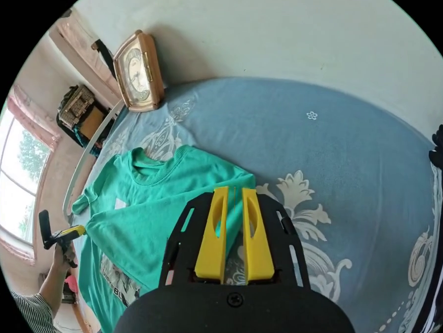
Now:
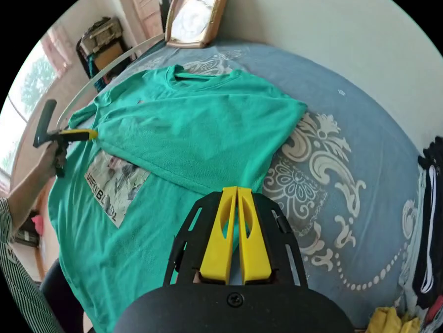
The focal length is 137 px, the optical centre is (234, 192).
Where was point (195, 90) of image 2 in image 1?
[152, 185]
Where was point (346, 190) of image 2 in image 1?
[320, 280]
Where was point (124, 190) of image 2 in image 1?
[131, 291]
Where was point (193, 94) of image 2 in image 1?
[151, 191]
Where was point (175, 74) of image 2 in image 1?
[133, 164]
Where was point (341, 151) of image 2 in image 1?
[315, 230]
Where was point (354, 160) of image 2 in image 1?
[335, 233]
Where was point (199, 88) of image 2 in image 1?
[154, 183]
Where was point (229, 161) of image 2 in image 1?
hidden
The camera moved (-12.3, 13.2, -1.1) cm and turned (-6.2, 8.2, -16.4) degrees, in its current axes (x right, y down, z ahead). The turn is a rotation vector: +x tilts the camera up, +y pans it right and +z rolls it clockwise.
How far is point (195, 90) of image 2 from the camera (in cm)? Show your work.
Same point in image 1: (152, 185)
Lens distortion: too large to triangulate
Estimated depth ≈ 26.2 cm
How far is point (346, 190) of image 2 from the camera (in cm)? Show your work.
Same point in image 1: (320, 280)
Lens distortion: too large to triangulate
Estimated depth ≈ 18.1 cm
